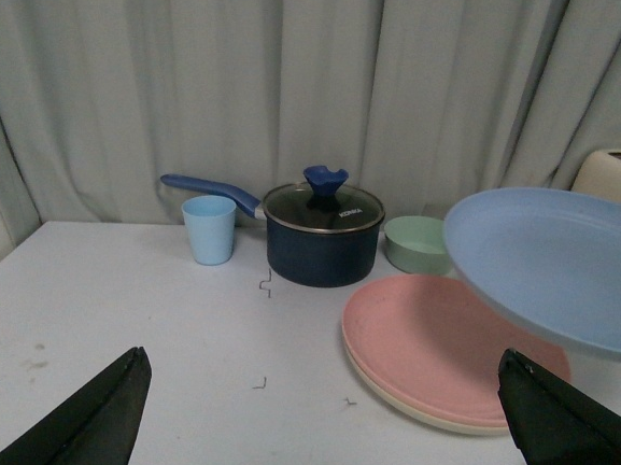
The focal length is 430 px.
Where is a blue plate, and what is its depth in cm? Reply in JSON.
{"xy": [536, 250], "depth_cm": 42.7}
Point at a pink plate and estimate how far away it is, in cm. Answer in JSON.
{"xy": [425, 343], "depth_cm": 47.2}
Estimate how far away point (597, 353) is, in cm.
29.9
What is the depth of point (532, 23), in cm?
52.7
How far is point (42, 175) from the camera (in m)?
0.67
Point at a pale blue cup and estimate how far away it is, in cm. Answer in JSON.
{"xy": [208, 214], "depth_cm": 63.2}
